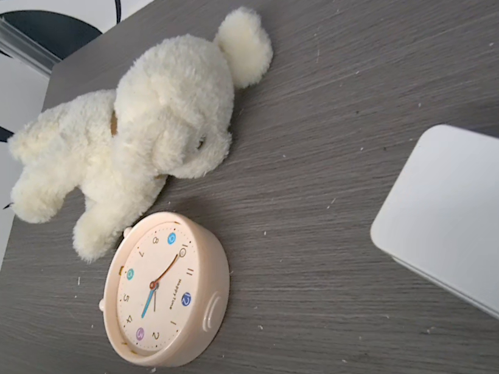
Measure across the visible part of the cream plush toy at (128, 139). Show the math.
True span ≈ 27.5 cm
Edges: (24, 220), (266, 34)
Span in the image = √((266 - 24)² + (220 - 34)²) = 305 px
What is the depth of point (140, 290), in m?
0.360
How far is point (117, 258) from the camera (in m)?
0.380
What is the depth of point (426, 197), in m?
0.199
